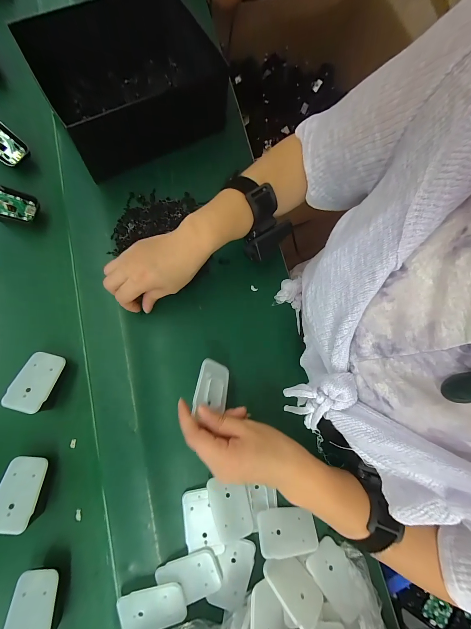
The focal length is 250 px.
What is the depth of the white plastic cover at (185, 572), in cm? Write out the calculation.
Edge pixels: (157, 584), (217, 560)
True span ≈ 7.1 cm
Apparent span = √((217 − 157)² + (584 − 560)²) = 65 px
Depth = focal length × true span ÷ apparent span = 250 × 7.1 ÷ 65 = 27.3 cm
